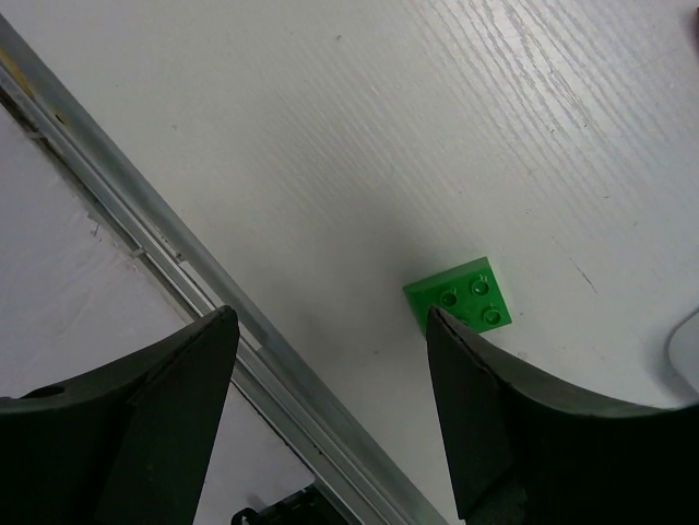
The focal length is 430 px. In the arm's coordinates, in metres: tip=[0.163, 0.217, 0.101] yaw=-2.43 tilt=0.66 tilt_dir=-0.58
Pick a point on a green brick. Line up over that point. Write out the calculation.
Green brick: at (466, 290)
Where the gripper would land: (372, 258)
Gap right in the image: about 0.050 m
Gap up in the image: about -0.009 m
Image right, in the arm's axes = (cos(yaw), sin(yaw)) = (cos(-2.43), sin(-2.43)) = (-0.757, -0.653)
Image up, in the arm's axes = (-sin(yaw), cos(yaw)) = (0.653, -0.757)
Move = gap right * image right + gap up * image up = 0.050 * (-0.757, -0.653) + (-0.009) * (0.653, -0.757) = (-0.044, -0.026) m
Goal = tip + move = (0.163, 0.217) + (-0.044, -0.026) = (0.119, 0.191) m
Length of the move = sqrt((-0.044)^2 + (-0.026)^2) = 0.051 m
Already lined up (within 0.02 m)? 0.051 >= 0.02, so no
